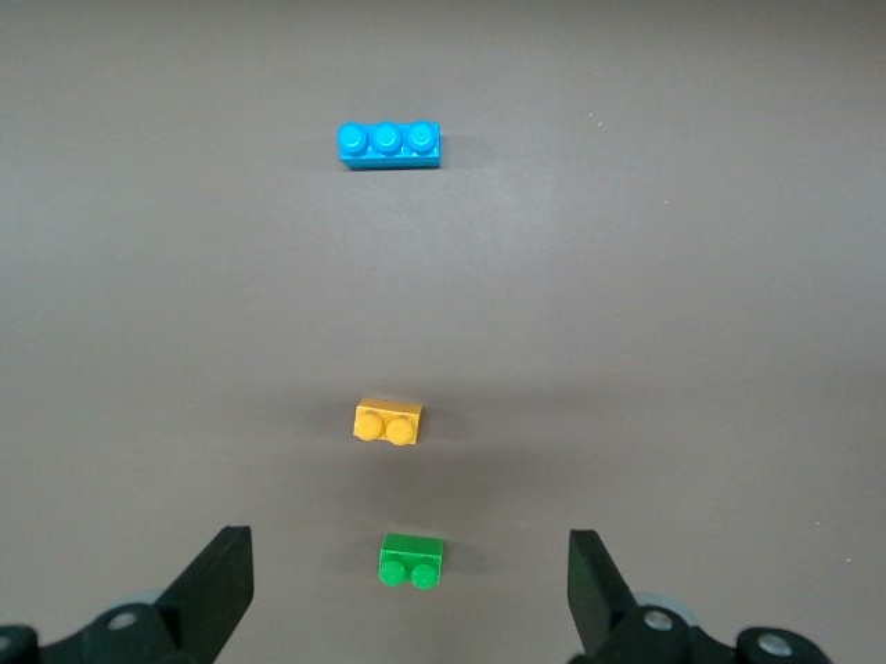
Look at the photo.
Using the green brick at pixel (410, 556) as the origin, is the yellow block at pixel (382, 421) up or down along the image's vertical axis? up
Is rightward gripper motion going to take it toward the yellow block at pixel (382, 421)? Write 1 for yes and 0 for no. 0
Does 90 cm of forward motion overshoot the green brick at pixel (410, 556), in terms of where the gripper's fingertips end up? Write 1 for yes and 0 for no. 1
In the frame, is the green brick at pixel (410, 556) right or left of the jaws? left
